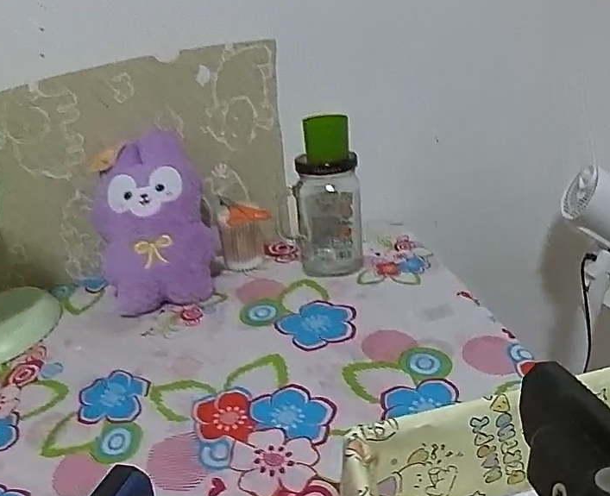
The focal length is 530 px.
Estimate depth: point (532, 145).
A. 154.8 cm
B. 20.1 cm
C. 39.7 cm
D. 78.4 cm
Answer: D
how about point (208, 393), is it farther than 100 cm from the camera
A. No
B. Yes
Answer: A
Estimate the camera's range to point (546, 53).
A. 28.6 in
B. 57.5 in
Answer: A
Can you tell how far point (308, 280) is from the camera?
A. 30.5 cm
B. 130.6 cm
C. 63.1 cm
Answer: C
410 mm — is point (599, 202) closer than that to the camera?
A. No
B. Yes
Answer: A
